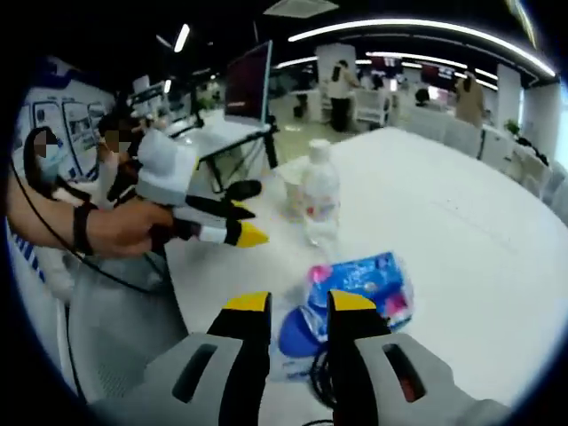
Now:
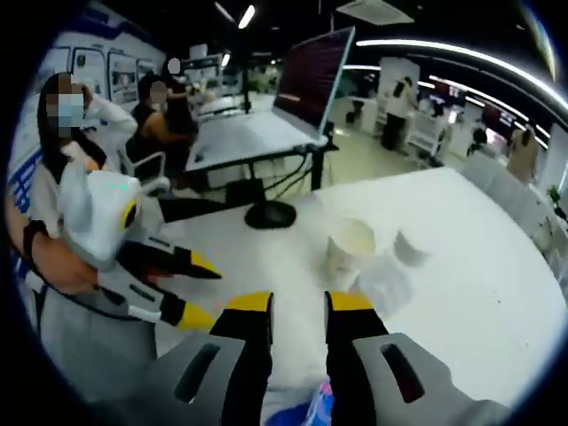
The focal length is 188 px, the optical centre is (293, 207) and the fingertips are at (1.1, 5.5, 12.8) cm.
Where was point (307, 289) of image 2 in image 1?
[282, 230]
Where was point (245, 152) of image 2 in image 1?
[213, 147]
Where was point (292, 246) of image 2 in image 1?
[263, 207]
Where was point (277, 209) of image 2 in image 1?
[245, 184]
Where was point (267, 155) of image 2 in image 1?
[228, 147]
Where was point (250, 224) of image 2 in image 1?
[229, 200]
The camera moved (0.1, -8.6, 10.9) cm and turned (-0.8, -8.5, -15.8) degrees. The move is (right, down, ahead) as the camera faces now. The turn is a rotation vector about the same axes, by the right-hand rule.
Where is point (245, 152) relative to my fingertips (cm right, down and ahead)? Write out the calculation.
Match in image 1: (213, 147)
Lens distortion: too large to triangulate
Depth by eye ≈ 30.1 cm
Right of the camera ≈ -8.2 cm
Down from the camera ≈ -9.4 cm
From the fingertips = (right, down, depth) - fingertips = (-8.2, -9.4, 30.1) - (1.1, 5.5, 12.8) = (-9.3, -14.9, 17.3) cm
Between the fingers? no
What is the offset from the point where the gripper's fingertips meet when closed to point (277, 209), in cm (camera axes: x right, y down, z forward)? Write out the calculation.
Match in image 1: (245, 184)
Lens distortion: small
With the camera's turn undone = (245, 184) rotated by (0.8, 8.5, 15.8) degrees = (282, 174)
Shift in y = 174 - 209 = -35 px
Pixels from centre = 174 - 207 = -33 px
Depth = (focal length × move down - pixels from centre × move ahead) / shift = (188 × (-8.6) - (-33) × 10.9) / (-35) = (-1616.8 - (-359.7)) / (-35) = -1257.1 / (-35) = 35.9 cm
Right of the camera = (x - centre x) × depth / focal length = (277 - 293) × 35.9 / 188 = -3.1 cm
Down from the camera = (y - centre y) × depth / focal length = (209 - 207) × 35.9 / 188 = 0.4 cm
From the fingertips = (right, down, depth) - fingertips = (-3.1, 0.4, 35.9) - (1.1, 5.5, 12.8) = (-4.2, -5.1, 23.1) cm
Between the fingers? no
